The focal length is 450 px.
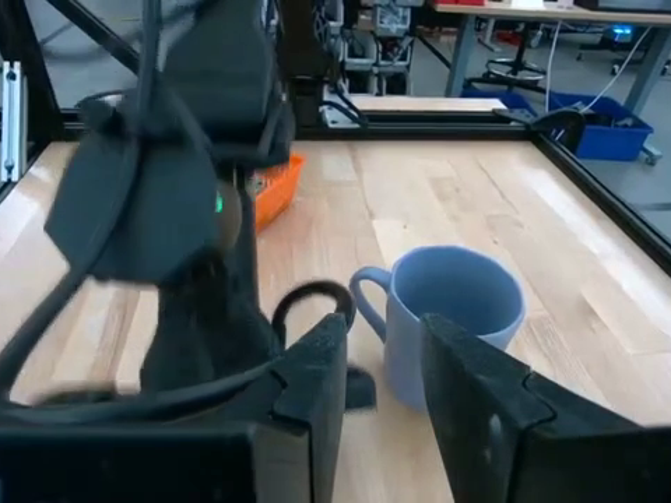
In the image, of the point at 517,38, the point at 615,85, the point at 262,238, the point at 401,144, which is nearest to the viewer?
the point at 262,238

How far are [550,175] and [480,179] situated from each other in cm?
10.9

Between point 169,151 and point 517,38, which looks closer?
point 169,151

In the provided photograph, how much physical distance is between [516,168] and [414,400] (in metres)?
0.442

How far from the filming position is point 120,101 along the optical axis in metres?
0.182

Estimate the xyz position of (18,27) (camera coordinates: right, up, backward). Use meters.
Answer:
(-0.383, 0.271, -0.545)

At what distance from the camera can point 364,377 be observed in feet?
0.833

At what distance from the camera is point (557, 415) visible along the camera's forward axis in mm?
60

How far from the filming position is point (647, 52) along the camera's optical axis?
2.528 metres

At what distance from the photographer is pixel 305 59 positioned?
59.2cm

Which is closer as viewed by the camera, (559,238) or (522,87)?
(559,238)

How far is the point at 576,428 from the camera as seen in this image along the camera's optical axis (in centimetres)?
5.6

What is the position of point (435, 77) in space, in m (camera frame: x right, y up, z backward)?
(0.725, 1.262, -3.285)

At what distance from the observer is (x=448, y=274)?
33.3cm

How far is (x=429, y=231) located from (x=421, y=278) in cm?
19.0

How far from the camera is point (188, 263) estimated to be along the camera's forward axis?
0.170m

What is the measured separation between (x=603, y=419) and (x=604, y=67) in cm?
451.7

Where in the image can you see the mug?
(453, 313)
